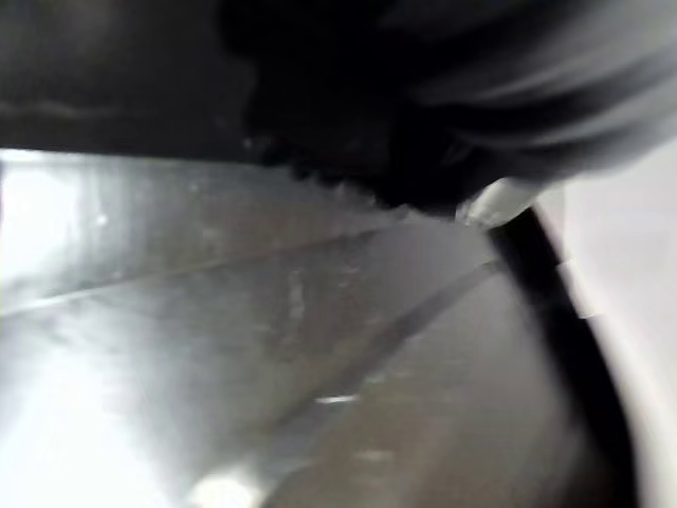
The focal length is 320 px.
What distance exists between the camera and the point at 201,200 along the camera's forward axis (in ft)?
0.306

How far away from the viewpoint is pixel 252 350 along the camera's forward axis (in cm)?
7.2

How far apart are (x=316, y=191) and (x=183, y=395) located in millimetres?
60

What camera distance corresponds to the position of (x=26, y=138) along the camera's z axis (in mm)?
62

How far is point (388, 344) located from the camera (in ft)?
0.349

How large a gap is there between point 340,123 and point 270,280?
0.075 metres

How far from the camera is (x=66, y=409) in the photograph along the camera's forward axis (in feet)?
0.159

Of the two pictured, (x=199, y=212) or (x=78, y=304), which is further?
(x=199, y=212)

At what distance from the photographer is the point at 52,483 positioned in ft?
0.157

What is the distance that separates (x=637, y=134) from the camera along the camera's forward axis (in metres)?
0.061

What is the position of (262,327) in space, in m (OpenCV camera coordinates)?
(-0.020, 0.015, 0.075)

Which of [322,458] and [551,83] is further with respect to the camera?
[322,458]

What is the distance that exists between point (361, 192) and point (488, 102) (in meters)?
0.043

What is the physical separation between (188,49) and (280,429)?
0.280 ft

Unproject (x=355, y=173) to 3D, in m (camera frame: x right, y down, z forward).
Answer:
(0.003, -0.036, 0.130)

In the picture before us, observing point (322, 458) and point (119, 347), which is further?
point (322, 458)

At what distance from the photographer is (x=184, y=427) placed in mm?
60

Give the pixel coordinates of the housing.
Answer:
[423, 95]
